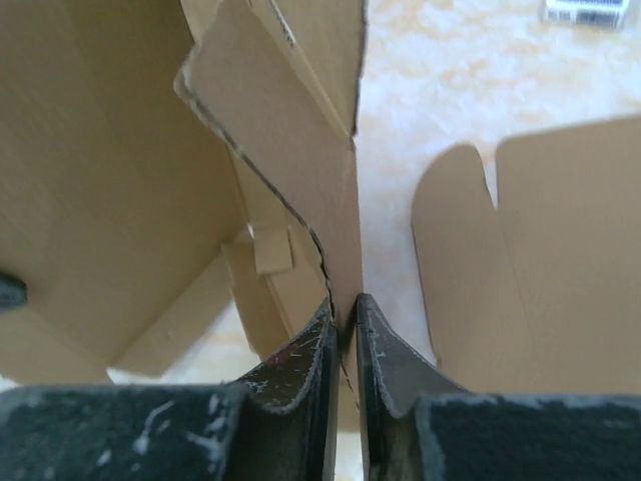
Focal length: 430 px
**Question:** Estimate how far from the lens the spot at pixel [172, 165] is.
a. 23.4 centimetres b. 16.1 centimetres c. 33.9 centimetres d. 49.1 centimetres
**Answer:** a

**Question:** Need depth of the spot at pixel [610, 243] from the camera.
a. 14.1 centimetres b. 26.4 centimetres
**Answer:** b

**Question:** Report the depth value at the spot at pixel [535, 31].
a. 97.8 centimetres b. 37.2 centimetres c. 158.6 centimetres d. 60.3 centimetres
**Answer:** b

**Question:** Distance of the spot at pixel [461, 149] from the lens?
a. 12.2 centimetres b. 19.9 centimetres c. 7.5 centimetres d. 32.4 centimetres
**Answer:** d

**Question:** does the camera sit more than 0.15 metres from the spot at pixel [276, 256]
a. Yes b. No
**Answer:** a

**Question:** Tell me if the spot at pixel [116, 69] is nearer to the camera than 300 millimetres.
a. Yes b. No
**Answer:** a

